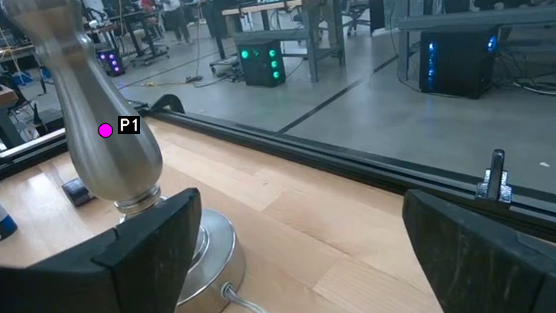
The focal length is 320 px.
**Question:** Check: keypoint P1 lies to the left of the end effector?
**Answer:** Yes

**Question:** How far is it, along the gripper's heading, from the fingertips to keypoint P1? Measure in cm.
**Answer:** Roughly 10.6 centimetres

